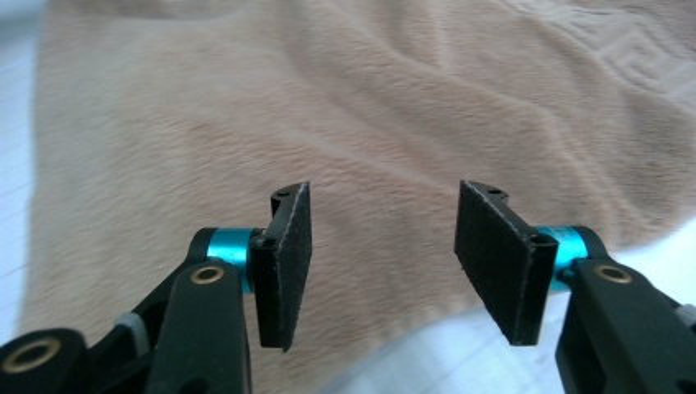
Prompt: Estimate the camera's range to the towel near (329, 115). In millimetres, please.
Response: 210

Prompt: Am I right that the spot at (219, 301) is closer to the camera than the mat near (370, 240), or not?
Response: yes

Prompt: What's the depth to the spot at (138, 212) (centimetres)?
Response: 19.6

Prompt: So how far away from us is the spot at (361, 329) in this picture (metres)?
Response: 0.147

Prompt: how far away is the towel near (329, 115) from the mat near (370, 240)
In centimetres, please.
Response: 8.3

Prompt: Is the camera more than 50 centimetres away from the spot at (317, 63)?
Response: no

